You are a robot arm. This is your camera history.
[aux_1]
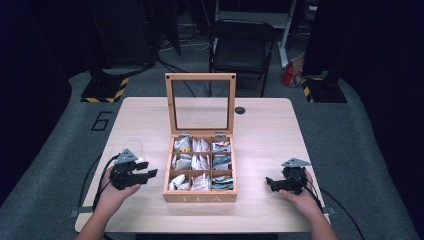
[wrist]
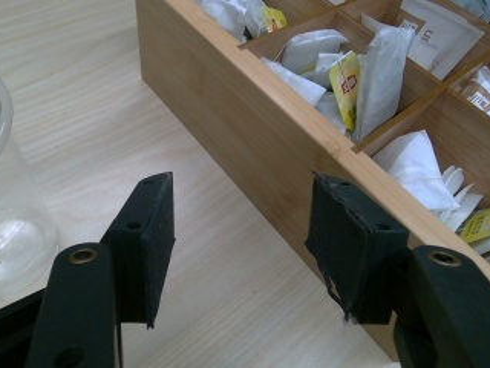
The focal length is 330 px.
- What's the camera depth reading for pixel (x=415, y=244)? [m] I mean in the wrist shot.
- 0.121 meters
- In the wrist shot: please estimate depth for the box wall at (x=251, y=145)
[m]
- 0.170 meters
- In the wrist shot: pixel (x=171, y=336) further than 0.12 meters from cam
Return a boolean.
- true
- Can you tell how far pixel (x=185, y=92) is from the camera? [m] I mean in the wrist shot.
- 0.195 meters
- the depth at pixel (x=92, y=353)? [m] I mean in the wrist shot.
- 0.046 meters
